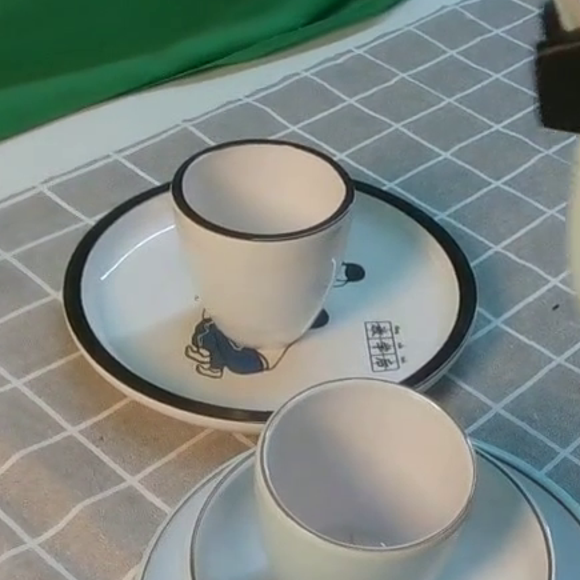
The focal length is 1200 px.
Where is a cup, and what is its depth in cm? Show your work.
Location: (367, 456)
Edges: (256, 504), (470, 504)
Size in the image = 470 − 256 = 214 px
Physical size ≈ 6.9 cm
Distance from the camera = focal length × physical size / size in the image = 1200 × 6.9 / 214 = 38.7 cm
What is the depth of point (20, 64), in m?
0.66
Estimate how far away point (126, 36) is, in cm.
70.6
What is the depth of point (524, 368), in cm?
57.4
